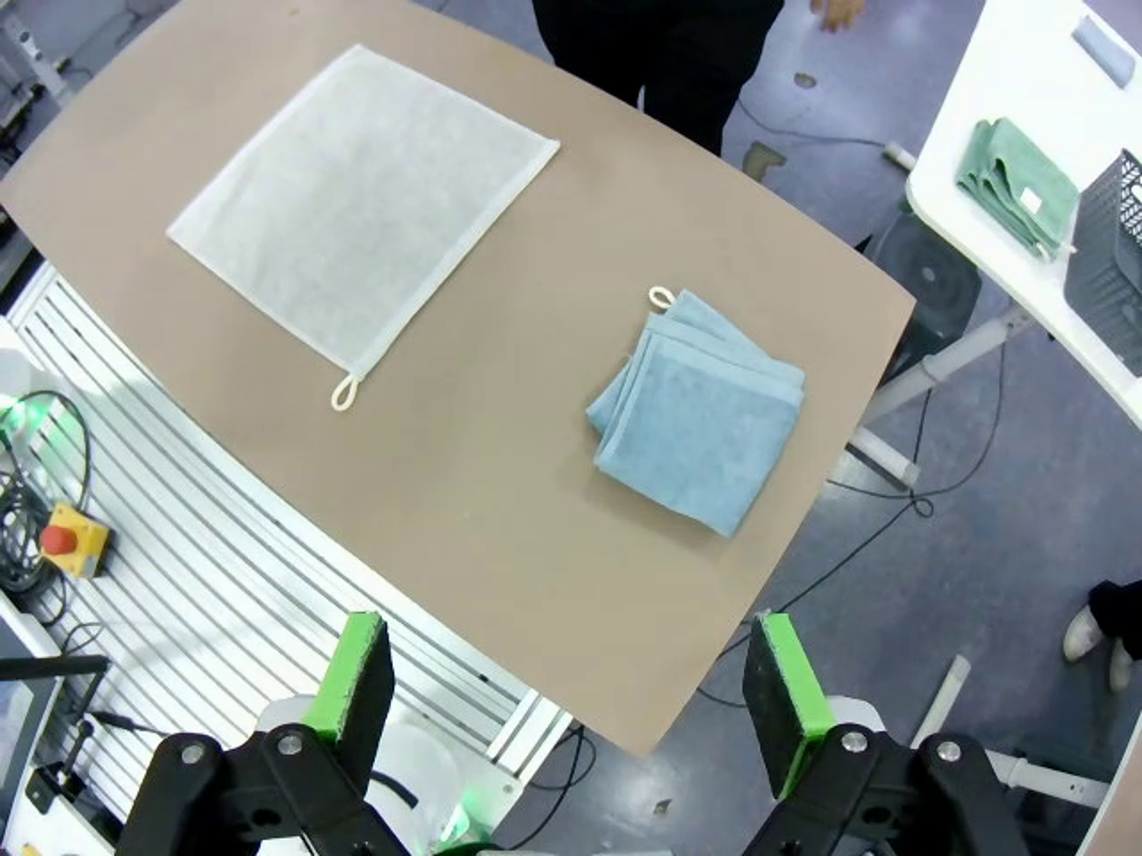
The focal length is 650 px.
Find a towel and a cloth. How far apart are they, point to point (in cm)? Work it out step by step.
Towel: at (696, 419), depth ≈ 61.0 cm
Cloth: at (350, 205), depth ≈ 66.2 cm
Difference in the image plane ≈ 44.1 cm
Depth difference = 66.2 - 61.0 = 5.2 cm
Straight-line distance = √(difference in the image plane² + depth difference²) = √(44.1² + 5.2²) = 44.4 cm
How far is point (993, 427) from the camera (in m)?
1.611
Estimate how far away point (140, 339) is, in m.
0.613
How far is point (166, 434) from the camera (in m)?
0.728
